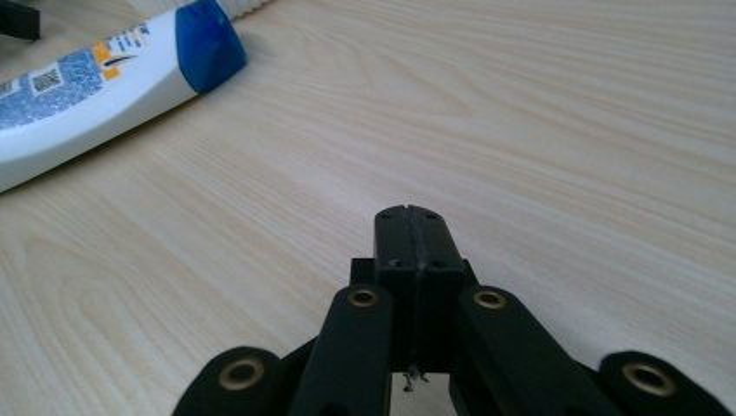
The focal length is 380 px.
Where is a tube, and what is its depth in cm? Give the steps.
Pixel: (77, 101)
Edge pixels: (87, 49), (127, 129)
Apparent size = sqrt((127 - 87)**2 + (129 - 49)**2) = 89 px
Real size ~ 4.8 cm
Distance from the camera = focal length * real size / apparent size = 380 * 4.8 / 89 = 20.5 cm
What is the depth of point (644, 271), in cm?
13.0
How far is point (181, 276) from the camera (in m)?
0.159
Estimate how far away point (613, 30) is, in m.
0.196
